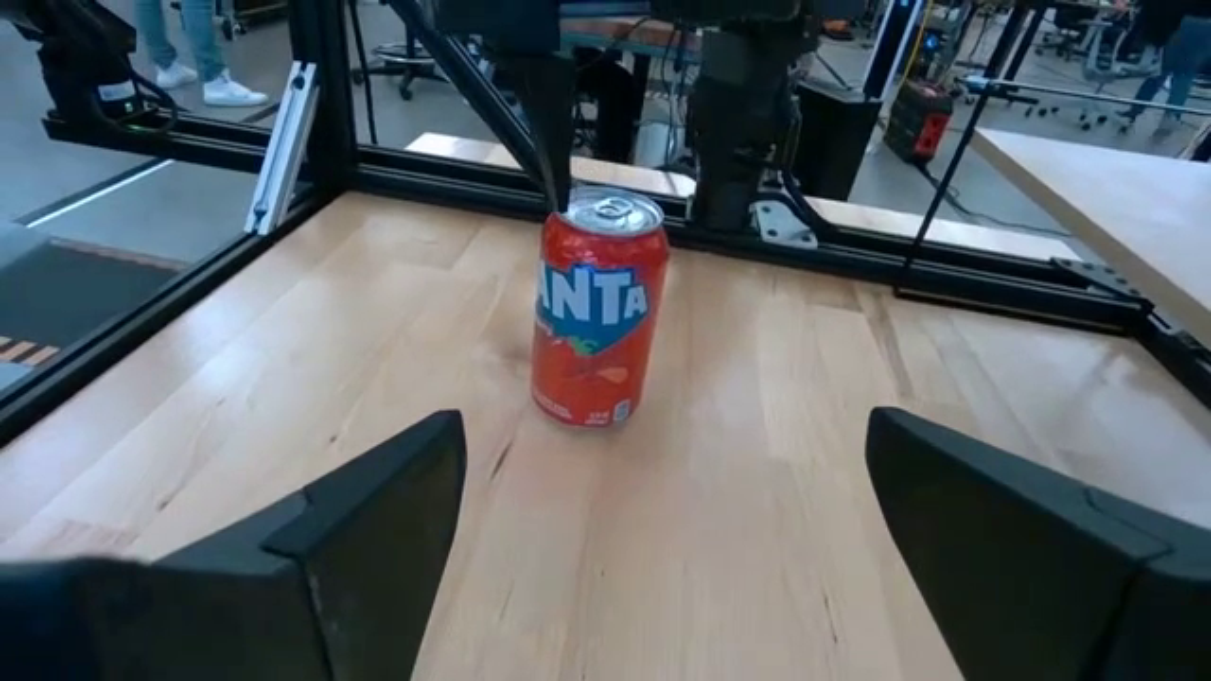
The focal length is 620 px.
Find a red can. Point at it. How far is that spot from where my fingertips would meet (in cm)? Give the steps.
Where the fingertips would meet: at (665, 444), depth ≈ 10.9 cm
Red can: at (602, 261), depth ≈ 28.4 cm
Ahead = object depth - fingertip depth = 28.4 - 10.9 = 17.5 cm
Right of the fingertips ≈ -1.2 cm
Down from the fingertips ≈ -5.4 cm
Total distance = √(ahead² + right² + down²) = √(17.5² + (-1.2)² + (-5.4)²) = 18.4 cm
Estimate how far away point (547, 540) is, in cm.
28.4
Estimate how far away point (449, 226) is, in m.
0.533
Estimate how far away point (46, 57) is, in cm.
53.6
